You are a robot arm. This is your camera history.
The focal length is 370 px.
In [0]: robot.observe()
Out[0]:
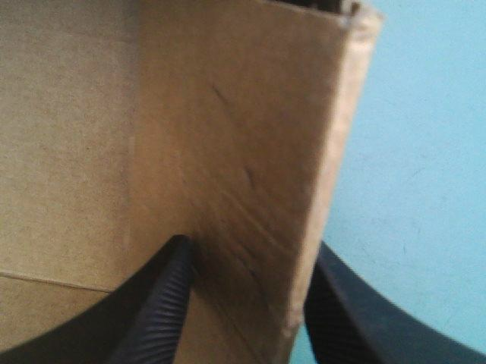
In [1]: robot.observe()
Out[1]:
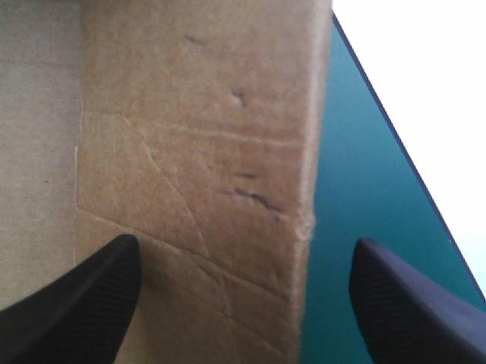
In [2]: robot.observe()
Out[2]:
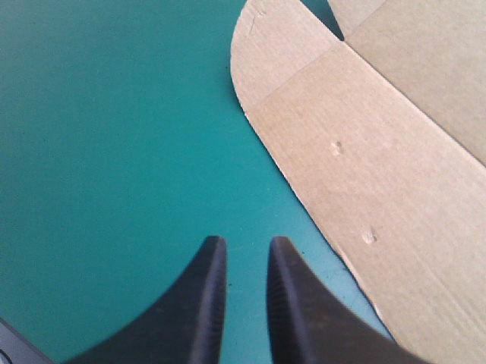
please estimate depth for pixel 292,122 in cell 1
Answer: 89 mm
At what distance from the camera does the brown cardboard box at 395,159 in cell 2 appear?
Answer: 260 mm
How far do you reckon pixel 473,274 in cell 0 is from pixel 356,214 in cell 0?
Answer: 74 mm
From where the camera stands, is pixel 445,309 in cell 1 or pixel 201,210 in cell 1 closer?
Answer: pixel 445,309 in cell 1
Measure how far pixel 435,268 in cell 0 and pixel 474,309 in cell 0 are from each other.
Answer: 32 mm
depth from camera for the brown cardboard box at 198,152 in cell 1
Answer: 109 mm
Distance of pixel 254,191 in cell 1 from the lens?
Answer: 98 mm
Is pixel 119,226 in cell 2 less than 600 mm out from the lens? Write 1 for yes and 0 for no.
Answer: 1
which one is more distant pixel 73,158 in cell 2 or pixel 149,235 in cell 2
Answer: pixel 73,158 in cell 2
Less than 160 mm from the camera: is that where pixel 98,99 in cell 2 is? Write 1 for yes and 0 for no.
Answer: 0
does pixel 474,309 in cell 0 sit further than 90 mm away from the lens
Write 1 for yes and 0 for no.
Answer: 1
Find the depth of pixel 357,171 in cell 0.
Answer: 220 mm
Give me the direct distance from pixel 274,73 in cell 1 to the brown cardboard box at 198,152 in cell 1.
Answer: 33 mm
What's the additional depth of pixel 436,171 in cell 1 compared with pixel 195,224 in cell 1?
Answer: 70 mm
